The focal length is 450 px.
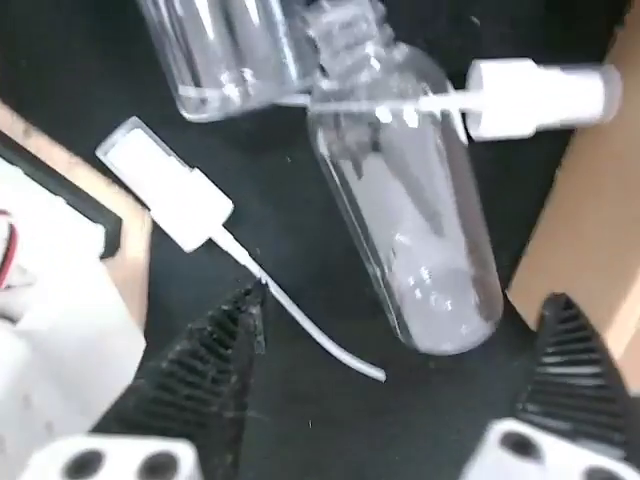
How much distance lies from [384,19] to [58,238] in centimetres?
13.4

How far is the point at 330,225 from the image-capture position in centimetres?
17.7

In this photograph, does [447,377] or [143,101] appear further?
[447,377]

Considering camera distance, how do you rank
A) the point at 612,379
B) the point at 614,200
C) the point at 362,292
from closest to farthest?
the point at 612,379 < the point at 614,200 < the point at 362,292

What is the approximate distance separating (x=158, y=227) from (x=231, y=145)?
0.141 ft

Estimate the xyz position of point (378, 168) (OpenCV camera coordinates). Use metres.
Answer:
(0.018, -0.019, 0.125)

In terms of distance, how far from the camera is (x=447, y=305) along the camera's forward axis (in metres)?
0.145

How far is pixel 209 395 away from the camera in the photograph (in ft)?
0.309

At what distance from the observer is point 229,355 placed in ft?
0.340

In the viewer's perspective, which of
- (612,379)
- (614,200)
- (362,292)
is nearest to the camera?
(612,379)

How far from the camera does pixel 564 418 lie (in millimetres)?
83

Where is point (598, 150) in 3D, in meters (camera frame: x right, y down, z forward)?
(0.094, -0.028, 0.151)

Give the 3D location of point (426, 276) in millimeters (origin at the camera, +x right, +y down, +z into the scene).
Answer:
(35, 12, 140)

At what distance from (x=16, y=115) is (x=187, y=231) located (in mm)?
66

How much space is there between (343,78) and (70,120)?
9.5cm

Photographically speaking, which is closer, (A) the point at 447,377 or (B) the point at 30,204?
(B) the point at 30,204

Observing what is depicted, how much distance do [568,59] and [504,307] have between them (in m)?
0.104

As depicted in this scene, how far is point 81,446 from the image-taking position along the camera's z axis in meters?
0.076

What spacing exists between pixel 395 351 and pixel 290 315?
5.3 centimetres

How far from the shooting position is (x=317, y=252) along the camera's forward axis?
0.182m

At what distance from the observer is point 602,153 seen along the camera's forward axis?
0.148 m

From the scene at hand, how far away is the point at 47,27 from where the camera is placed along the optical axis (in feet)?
0.459
